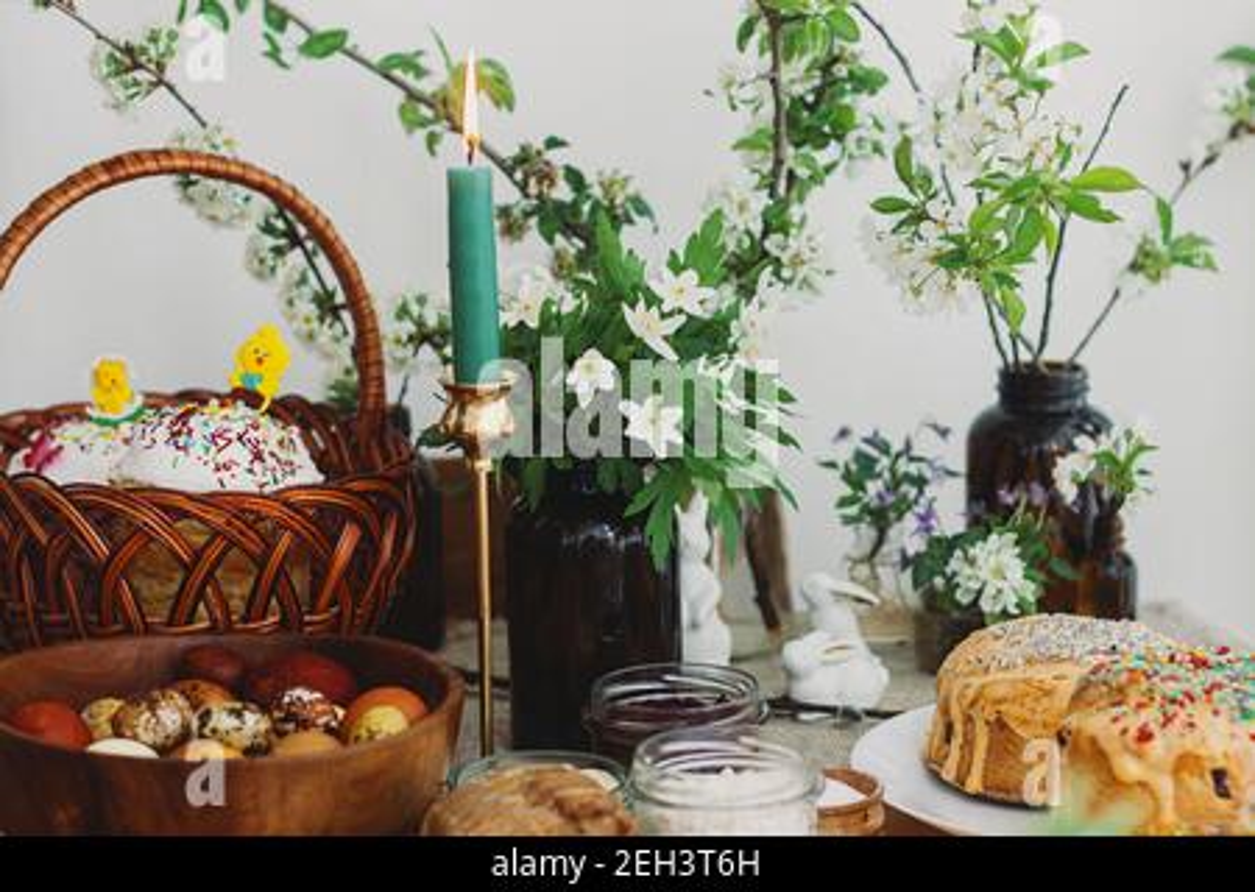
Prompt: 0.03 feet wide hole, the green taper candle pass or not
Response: No

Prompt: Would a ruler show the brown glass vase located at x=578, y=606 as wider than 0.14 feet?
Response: Yes

